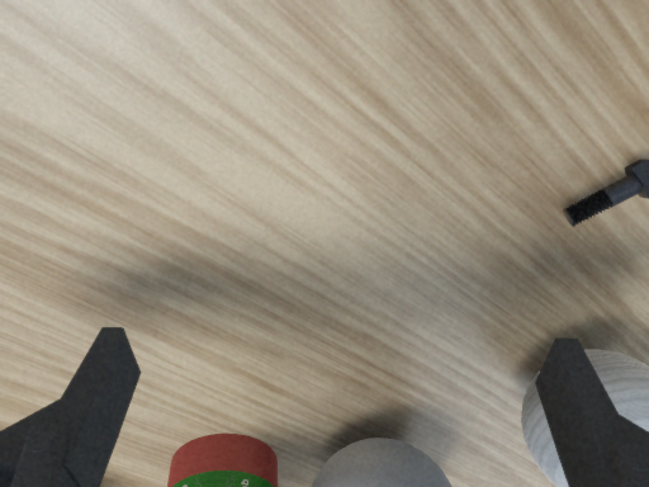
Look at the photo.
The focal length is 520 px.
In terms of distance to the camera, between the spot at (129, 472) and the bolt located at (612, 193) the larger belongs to the spot at (129, 472).
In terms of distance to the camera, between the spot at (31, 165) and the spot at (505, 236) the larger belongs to the spot at (505, 236).
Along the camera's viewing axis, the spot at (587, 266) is 16.4 cm out.
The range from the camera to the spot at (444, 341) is 17.8 cm.
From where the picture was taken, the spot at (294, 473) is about 21.7 cm away.
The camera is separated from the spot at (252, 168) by 13.3 cm.
